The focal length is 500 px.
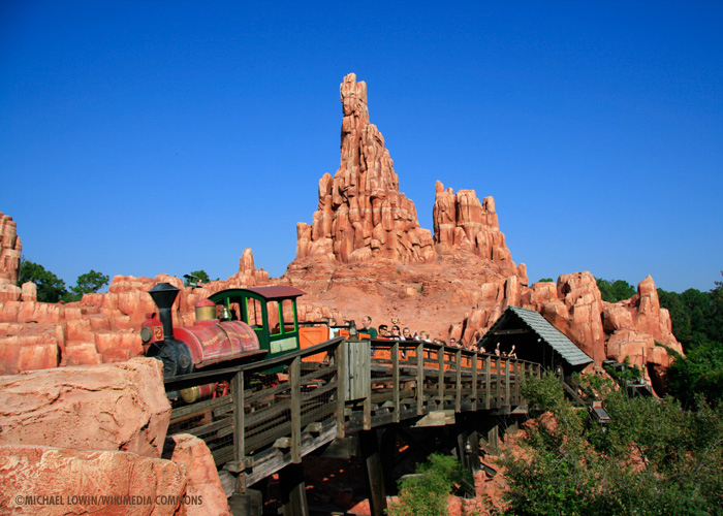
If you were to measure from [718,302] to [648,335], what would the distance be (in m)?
32.4

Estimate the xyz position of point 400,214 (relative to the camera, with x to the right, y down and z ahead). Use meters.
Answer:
(5.01, -5.67, 65.19)

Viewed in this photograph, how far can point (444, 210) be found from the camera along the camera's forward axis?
74625 millimetres

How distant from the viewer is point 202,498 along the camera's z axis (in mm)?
3752

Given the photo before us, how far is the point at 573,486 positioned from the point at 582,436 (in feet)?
19.0

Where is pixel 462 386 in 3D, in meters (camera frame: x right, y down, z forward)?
(2.49, 3.18, 12.47)

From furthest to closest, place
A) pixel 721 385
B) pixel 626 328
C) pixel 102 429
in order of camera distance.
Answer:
pixel 626 328 → pixel 721 385 → pixel 102 429

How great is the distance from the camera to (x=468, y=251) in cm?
7025

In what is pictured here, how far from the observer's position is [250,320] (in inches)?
504

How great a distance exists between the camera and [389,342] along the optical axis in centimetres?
881

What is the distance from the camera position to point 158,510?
111 inches

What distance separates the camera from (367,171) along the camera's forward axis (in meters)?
67.8

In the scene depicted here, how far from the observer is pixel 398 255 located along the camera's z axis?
211ft

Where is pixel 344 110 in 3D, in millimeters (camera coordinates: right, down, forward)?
(-2448, -21139, 72438)

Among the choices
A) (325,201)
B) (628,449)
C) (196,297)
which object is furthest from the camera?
(325,201)

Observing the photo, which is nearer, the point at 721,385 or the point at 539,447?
the point at 539,447

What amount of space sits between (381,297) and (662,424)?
147ft

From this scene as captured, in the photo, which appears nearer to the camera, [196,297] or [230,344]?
[230,344]

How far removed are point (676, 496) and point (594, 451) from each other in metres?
4.89

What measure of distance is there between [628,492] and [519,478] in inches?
85.0

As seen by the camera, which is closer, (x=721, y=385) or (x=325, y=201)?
(x=721, y=385)

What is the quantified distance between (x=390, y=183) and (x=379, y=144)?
5879 millimetres

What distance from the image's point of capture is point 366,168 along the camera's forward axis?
224ft
